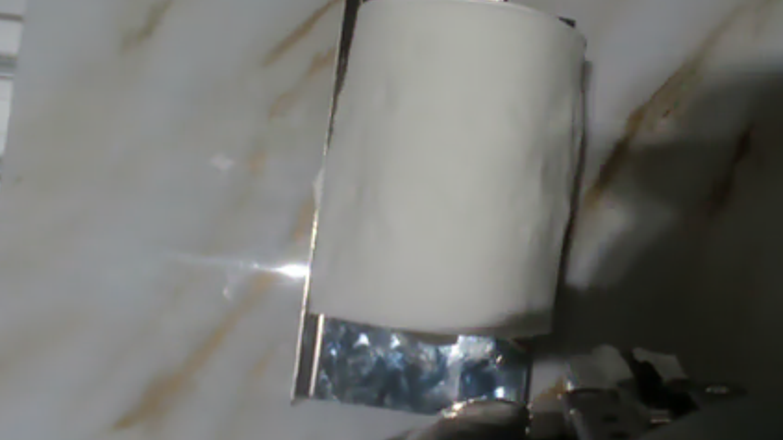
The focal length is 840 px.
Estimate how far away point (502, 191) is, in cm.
26.5
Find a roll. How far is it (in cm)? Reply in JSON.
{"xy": [456, 132], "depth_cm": 26.3}
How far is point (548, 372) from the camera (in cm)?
37.1
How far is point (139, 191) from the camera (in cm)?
37.0
